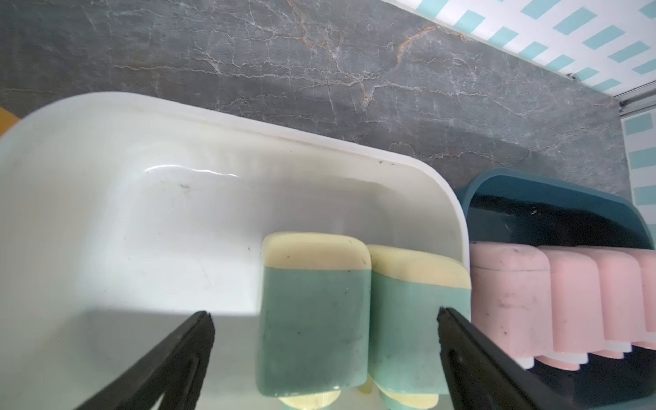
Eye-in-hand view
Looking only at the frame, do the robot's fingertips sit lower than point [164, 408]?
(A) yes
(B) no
B
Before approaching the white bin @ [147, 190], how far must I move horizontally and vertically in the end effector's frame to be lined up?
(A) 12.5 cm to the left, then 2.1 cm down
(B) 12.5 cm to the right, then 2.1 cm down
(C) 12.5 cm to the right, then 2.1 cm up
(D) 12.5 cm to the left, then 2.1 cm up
D
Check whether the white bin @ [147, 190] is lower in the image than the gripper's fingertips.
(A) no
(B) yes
A
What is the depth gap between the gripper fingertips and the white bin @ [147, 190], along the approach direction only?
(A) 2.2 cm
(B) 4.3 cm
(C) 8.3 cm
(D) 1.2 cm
C
